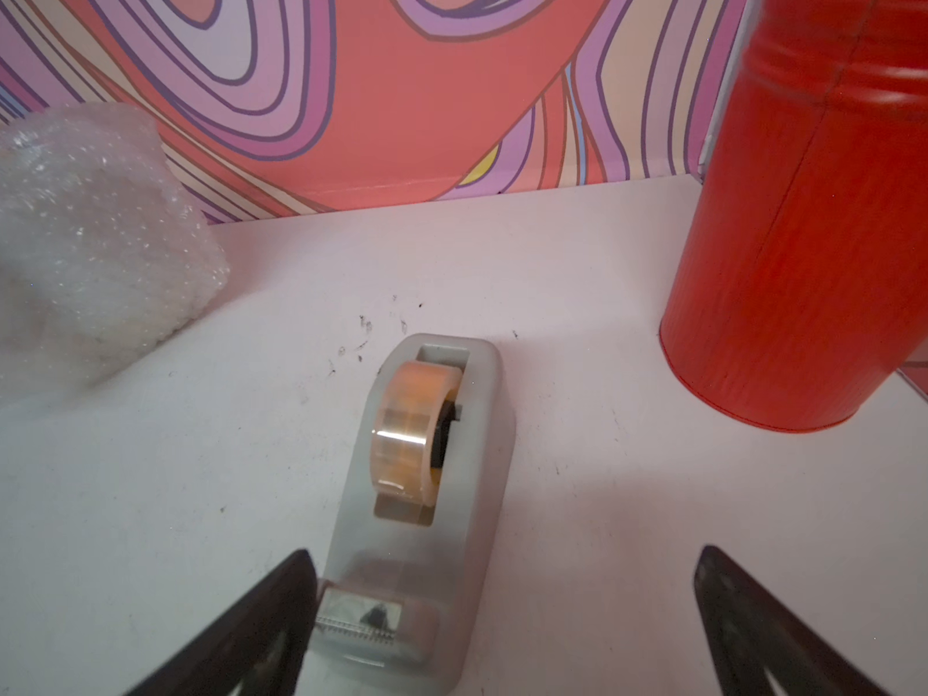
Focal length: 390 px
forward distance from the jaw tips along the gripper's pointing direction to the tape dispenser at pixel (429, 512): 38 mm
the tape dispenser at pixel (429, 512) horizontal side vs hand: left
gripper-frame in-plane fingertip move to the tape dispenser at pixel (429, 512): 31 mm to the left, 24 mm down
